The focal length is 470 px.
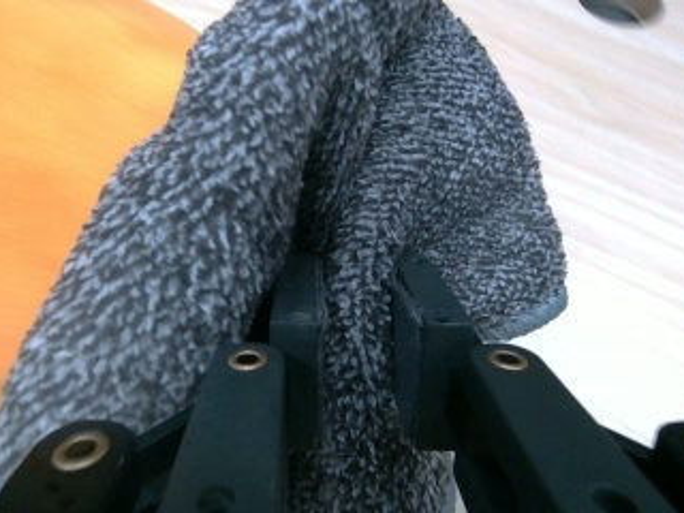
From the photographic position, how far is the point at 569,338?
187mm

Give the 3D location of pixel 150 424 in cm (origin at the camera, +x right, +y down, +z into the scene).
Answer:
(-3.0, 2.6, 7.0)

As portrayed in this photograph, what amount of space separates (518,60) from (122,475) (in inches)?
10.82

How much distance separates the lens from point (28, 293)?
0.18 m

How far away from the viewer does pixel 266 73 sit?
79 mm

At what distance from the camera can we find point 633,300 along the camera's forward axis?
0.645 ft

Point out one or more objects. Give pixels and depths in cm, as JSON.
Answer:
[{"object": "grey terry cloth", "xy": [330, 161], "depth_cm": 9.3}]

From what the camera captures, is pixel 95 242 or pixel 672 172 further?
pixel 672 172

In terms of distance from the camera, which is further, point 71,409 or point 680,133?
point 680,133

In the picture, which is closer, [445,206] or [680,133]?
[445,206]

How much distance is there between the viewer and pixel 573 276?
200 mm

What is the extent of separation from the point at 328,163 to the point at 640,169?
0.656 ft

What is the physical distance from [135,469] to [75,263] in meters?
0.04

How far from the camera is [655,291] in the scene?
199 mm

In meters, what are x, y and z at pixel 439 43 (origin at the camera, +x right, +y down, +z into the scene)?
(0.023, -0.051, 0.112)

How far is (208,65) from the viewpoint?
0.08m

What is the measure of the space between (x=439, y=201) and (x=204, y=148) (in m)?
0.05

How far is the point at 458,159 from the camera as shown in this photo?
10.4 cm
